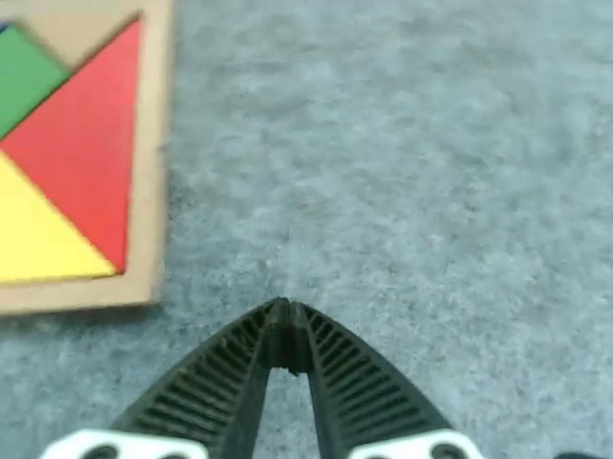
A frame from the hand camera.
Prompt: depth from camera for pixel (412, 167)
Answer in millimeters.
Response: 153 mm

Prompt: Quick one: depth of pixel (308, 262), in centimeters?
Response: 14.7 cm

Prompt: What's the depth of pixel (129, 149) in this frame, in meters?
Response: 0.152 m

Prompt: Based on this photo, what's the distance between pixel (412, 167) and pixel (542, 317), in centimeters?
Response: 6.5 cm

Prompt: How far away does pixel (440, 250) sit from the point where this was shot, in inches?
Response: 5.7 in

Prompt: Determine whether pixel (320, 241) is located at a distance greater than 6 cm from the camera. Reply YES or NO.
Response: YES

